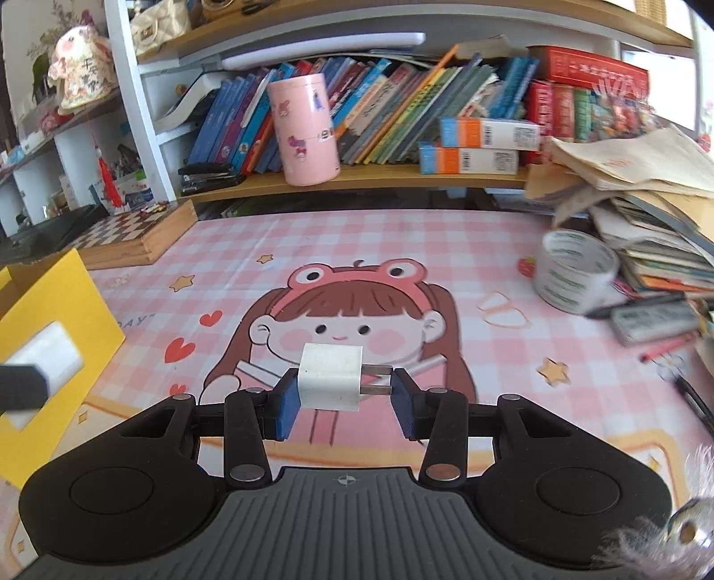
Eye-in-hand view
Of the pair the point at (250, 283) and the point at (182, 249), the one farther out is the point at (182, 249).
The segment joining the point at (250, 283) and the small white plug seen at (330, 379) has a length of 26.0 cm.
Of the point at (357, 329) and the small white plug seen at (330, 379), the lower depth value goes to the small white plug seen at (330, 379).
